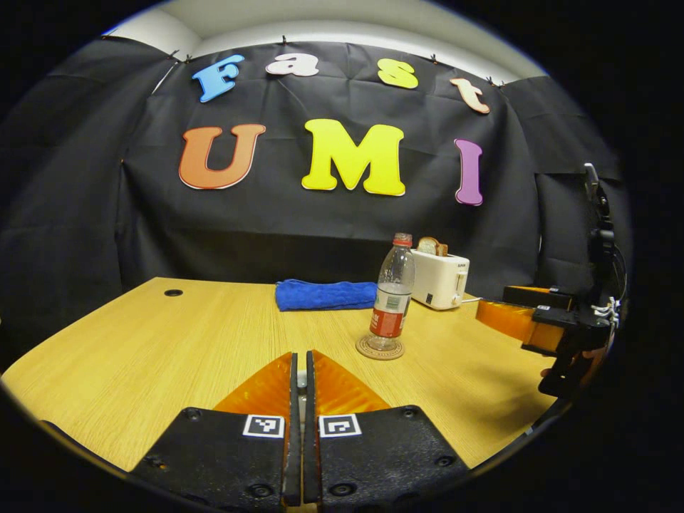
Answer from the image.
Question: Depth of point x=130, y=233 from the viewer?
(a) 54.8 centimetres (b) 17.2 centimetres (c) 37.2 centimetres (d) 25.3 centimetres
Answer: (a) 54.8 centimetres

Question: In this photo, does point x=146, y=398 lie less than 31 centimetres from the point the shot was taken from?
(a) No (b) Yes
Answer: (b) Yes

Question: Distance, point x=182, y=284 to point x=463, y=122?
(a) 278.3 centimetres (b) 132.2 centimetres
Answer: (b) 132.2 centimetres

